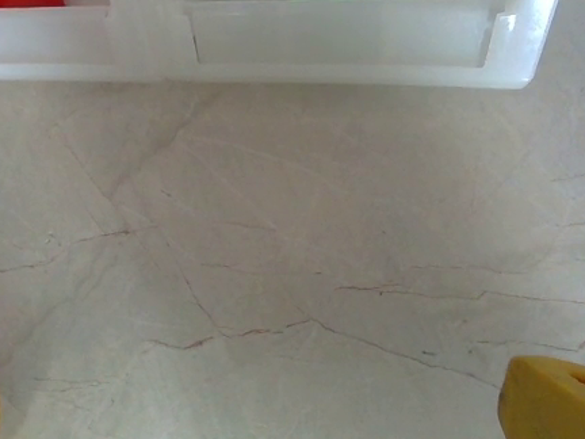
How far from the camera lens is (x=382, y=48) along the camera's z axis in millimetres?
165

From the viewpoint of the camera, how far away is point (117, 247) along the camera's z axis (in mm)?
216

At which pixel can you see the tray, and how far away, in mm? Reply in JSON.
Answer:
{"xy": [327, 45], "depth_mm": 166}

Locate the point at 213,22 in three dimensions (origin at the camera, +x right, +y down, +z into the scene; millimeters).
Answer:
(-25, -63, 165)

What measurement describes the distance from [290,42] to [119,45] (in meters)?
0.059

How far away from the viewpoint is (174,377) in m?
0.211

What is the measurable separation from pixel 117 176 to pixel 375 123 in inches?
4.21

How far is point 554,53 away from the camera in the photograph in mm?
194

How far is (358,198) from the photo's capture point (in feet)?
0.664

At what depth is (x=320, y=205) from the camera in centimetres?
20.4

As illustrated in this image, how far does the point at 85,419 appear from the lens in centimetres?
21.6

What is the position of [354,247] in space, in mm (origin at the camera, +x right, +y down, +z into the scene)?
(22, 10, 202)

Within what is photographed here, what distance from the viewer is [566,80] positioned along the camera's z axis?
0.193m

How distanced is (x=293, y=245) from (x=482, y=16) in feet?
0.331

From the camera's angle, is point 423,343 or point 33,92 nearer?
point 423,343

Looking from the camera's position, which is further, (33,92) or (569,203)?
(33,92)

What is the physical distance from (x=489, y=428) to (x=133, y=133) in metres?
0.173
